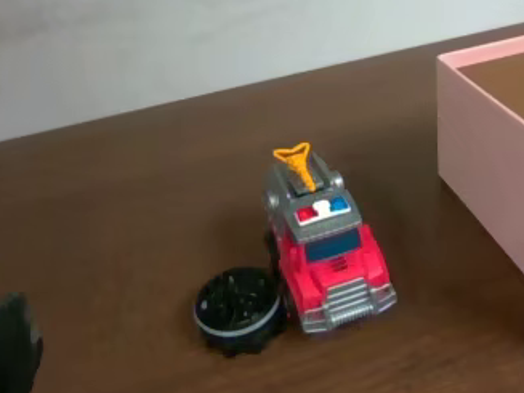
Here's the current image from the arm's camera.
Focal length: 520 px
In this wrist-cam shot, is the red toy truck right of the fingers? yes
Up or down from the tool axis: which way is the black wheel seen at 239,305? It's down.
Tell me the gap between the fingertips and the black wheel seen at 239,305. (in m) roughly 0.222 m
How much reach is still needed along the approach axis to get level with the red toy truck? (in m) 0.158 m in the pointing direction.
